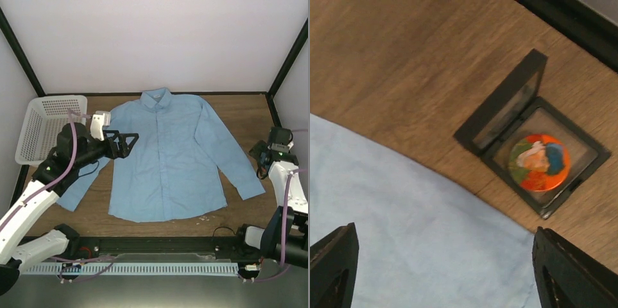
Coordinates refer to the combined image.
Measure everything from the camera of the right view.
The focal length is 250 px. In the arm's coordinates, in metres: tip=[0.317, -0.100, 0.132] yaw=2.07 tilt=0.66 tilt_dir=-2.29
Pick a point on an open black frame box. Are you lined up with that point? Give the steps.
Open black frame box: at (581, 151)
Where the gripper would land if lowered straight down: (491, 221)
Gap right in the image ≈ 0.069 m
Gap up in the image ≈ 0.052 m
Image right, in the arm's axes = (cos(yaw), sin(yaw)) = (cos(2.07), sin(2.07)) = (-0.479, 0.878)
Image up, in the arm's axes = (-sin(yaw), cos(yaw)) = (-0.878, -0.479)
Move = gap right × image right + gap up × image up = 0.069 × (-0.479, 0.878) + 0.052 × (-0.878, -0.479) = (-0.079, 0.036) m
Target = tip + move = (0.317, -0.100) + (-0.079, 0.036) = (0.238, -0.064) m
Length of the move = √((-0.079)² + 0.036²) = 0.087 m
Lined up (within 0.02 m)? 0.087 ≥ 0.02, so no
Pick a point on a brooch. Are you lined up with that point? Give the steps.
Brooch: at (539, 162)
Where the gripper would land if lowered straight down: (491, 221)
Gap right in the image ≈ 0.039 m
Gap up in the image ≈ 0.045 m
Image right, in the arm's axes = (cos(yaw), sin(yaw)) = (cos(2.07), sin(2.07)) = (-0.479, 0.878)
Image up, in the arm's axes = (-sin(yaw), cos(yaw)) = (-0.878, -0.479)
Move = gap right × image right + gap up × image up = 0.039 × (-0.479, 0.878) + 0.045 × (-0.878, -0.479) = (-0.058, 0.013) m
Target = tip + move = (0.317, -0.100) + (-0.058, 0.013) = (0.259, -0.087) m
Length of the move = √((-0.058)² + 0.013²) = 0.059 m
Lined up (within 0.02 m)? 0.059 ≥ 0.02, so no
